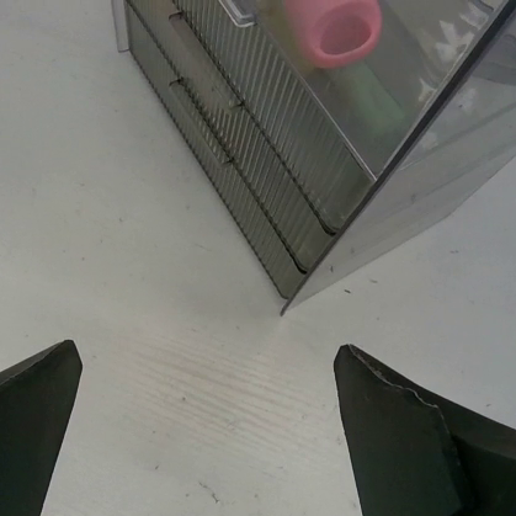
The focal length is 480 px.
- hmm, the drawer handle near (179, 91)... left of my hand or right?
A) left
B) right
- A
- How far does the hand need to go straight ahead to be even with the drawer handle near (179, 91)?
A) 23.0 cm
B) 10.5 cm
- A
